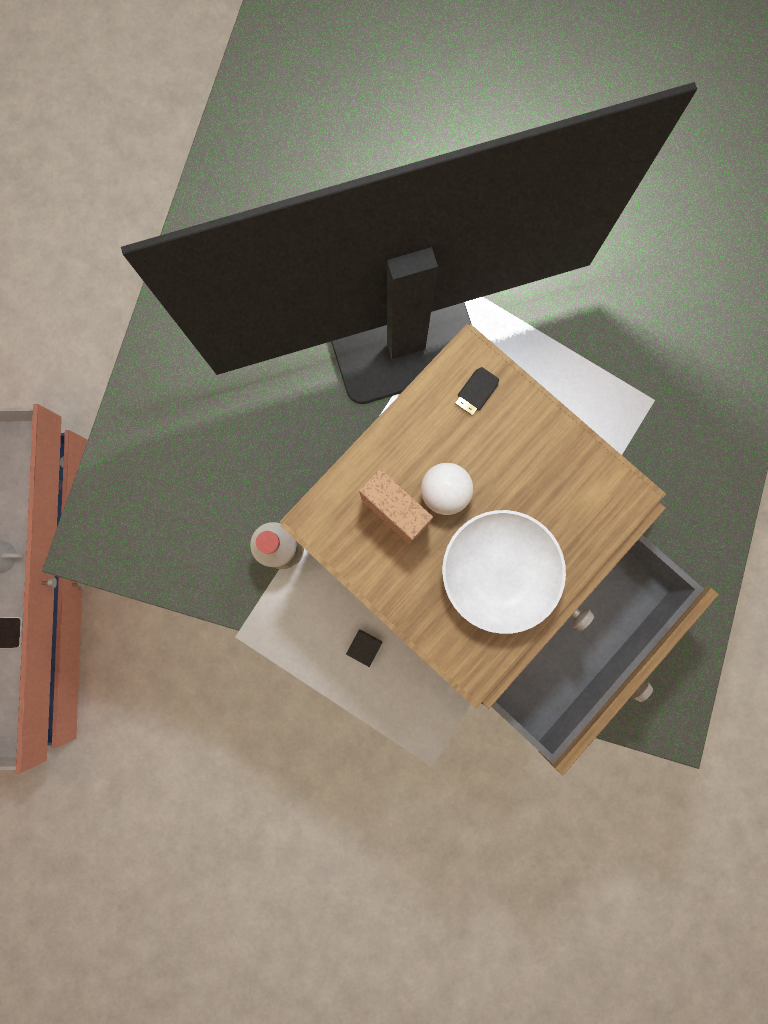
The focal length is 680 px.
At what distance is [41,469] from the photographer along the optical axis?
161.5 centimetres

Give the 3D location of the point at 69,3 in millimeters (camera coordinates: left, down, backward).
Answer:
(995, -1608, -2150)

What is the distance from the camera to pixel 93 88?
6.935 ft

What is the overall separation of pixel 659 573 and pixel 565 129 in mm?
544

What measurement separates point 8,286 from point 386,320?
160.2 cm

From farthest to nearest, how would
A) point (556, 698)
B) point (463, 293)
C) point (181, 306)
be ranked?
point (463, 293) → point (556, 698) → point (181, 306)

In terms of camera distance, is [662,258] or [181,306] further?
[662,258]

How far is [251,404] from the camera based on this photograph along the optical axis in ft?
3.491

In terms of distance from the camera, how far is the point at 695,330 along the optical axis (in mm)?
1074

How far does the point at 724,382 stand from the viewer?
1.064m

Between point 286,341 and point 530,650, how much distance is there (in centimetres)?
52.9

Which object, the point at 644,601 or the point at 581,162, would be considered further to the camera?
the point at 644,601

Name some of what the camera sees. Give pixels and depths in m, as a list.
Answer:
- box [395, 506]: 0.658 m
- bottle [275, 547]: 0.892 m

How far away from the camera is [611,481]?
73.2 cm

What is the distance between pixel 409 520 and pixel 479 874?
1.536 metres

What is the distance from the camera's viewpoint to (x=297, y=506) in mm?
731

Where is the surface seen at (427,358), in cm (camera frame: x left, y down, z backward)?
(-6.8, -24.0, -106.1)

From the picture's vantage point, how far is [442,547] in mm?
725
